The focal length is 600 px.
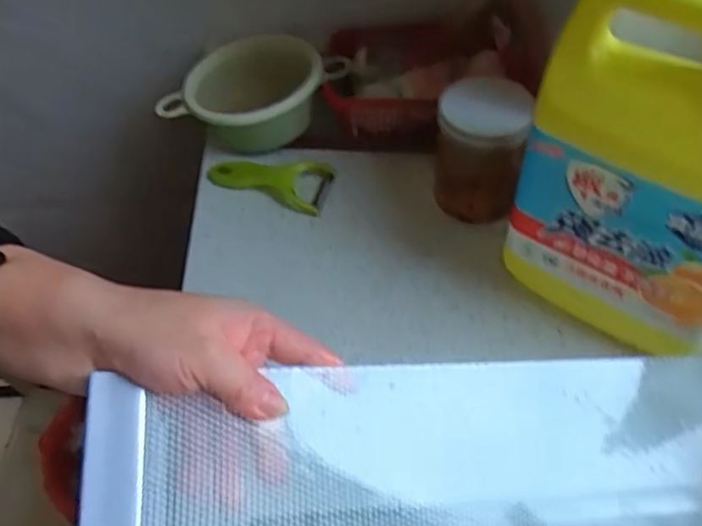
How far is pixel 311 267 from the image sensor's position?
57.5 centimetres

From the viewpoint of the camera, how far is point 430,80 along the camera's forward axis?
65.1cm

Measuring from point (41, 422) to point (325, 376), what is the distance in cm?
117.6

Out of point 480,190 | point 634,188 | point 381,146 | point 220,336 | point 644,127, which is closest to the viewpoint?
point 220,336

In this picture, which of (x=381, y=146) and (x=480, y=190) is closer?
(x=480, y=190)

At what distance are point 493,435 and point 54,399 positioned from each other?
1159 millimetres

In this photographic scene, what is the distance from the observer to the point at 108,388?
0.982 ft

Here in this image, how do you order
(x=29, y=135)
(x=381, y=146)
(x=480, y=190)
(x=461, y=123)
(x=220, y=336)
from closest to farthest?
(x=220, y=336) < (x=461, y=123) < (x=480, y=190) < (x=381, y=146) < (x=29, y=135)

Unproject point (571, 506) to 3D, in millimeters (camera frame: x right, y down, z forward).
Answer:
(156, 172, 418)

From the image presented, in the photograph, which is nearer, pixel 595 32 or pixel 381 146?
pixel 595 32

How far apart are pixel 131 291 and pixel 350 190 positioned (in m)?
0.346

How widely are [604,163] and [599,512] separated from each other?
0.246 meters

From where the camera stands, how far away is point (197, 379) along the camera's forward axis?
11.40 inches

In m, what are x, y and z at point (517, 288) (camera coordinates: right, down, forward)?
(0.148, 0.022, 0.527)

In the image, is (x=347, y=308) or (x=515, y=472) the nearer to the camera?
(x=515, y=472)

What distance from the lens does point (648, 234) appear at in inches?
15.62

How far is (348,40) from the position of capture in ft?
2.384

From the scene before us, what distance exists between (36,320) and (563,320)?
15.29 inches

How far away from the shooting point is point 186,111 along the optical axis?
620 millimetres

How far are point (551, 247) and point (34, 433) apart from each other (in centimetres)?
120.2

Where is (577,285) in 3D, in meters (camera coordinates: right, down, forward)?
(0.181, 0.018, 0.471)

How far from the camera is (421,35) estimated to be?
0.684 metres

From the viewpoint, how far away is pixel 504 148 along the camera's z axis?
0.505 m
